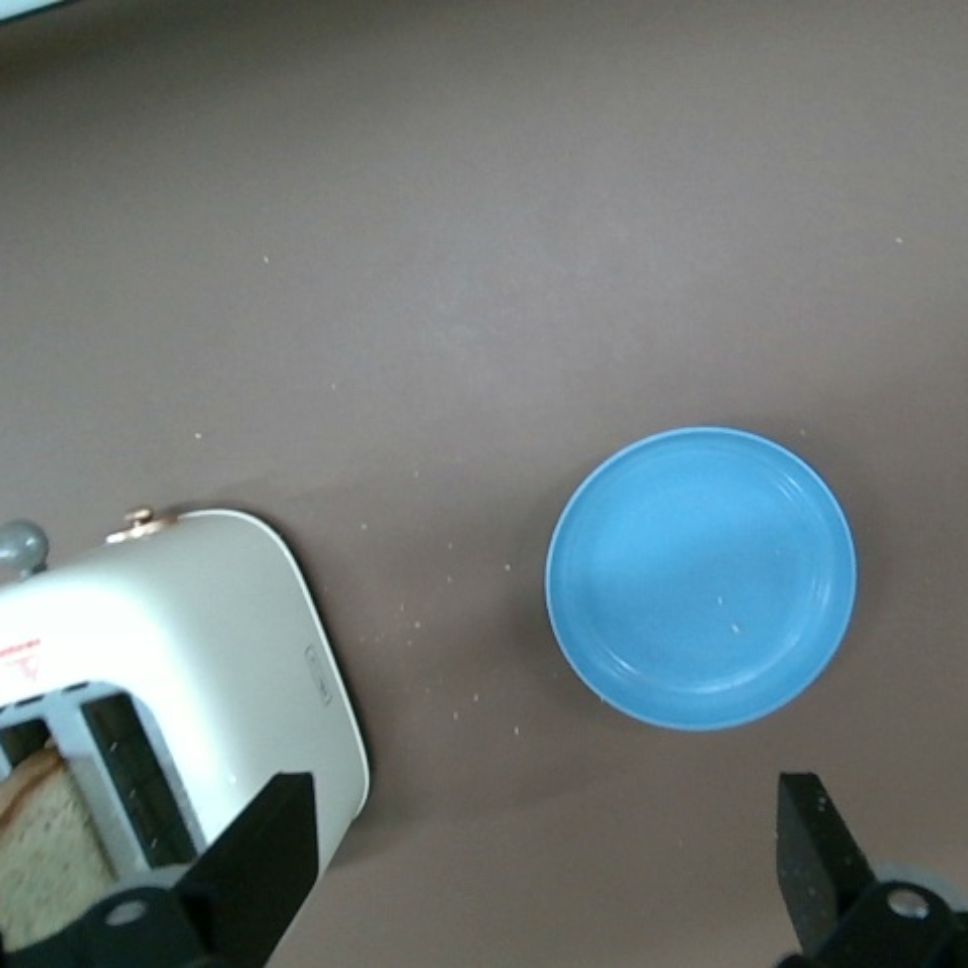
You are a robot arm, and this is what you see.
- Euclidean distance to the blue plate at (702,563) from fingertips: 36 cm
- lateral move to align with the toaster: left 19 cm
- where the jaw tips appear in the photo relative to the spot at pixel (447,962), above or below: above
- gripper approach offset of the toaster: 19 cm
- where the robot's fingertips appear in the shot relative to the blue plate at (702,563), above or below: below
